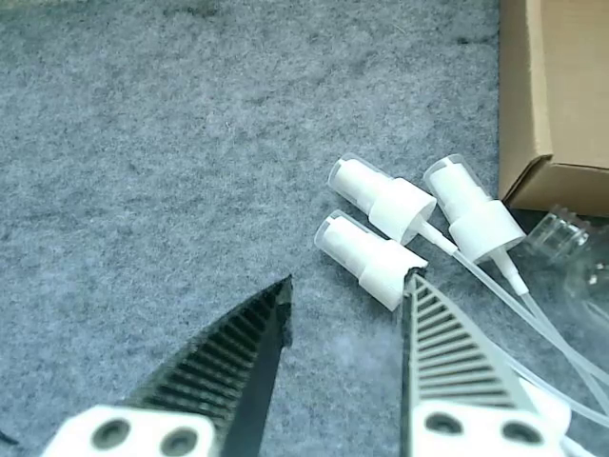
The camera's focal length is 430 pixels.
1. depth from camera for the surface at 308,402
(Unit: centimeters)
16.3 centimeters
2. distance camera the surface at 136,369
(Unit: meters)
0.177 meters
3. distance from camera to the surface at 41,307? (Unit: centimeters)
19.2 centimeters
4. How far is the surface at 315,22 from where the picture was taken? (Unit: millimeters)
222 millimeters
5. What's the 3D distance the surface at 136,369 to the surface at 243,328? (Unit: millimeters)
92 millimeters
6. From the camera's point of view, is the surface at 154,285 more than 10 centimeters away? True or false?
true
